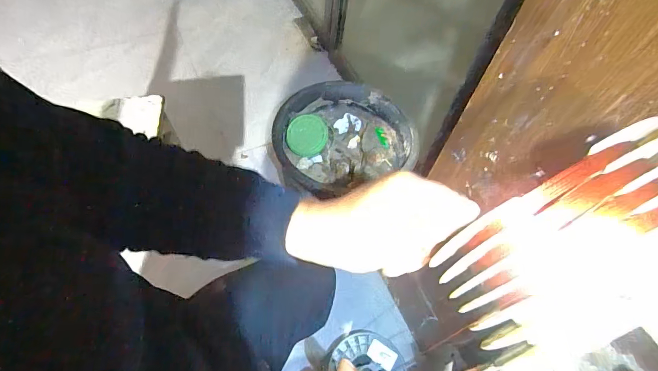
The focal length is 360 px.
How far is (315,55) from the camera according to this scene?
1689mm

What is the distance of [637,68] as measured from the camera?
35.0 cm

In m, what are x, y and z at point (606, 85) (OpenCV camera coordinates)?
(0.288, -0.103, 0.379)

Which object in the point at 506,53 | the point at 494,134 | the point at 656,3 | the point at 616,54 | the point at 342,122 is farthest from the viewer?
the point at 342,122

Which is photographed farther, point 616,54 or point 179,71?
point 179,71

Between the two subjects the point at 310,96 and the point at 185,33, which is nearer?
the point at 310,96

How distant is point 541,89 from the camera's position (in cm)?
44.2

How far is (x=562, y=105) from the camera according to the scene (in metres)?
0.426

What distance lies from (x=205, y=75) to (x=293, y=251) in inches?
57.50

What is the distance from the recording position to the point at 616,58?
1.179ft

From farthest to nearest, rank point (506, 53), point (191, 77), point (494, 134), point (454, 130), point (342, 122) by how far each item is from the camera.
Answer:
point (191, 77) → point (342, 122) → point (454, 130) → point (494, 134) → point (506, 53)

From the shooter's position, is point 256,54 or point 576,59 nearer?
point 576,59

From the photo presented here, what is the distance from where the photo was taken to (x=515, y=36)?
44.8 centimetres

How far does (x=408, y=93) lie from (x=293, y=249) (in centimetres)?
155.4

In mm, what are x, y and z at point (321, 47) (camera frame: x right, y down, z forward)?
(-37, -652, 1726)

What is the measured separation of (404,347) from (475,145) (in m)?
0.707

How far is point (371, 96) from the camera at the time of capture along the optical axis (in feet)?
3.113

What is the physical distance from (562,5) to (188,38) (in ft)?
5.098

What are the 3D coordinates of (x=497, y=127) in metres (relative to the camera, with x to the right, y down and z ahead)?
(0.242, -0.083, 0.523)

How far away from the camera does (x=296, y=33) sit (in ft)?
5.727

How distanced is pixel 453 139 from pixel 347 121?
378 mm

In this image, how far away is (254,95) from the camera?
1.571 metres

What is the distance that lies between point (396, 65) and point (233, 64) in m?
0.760
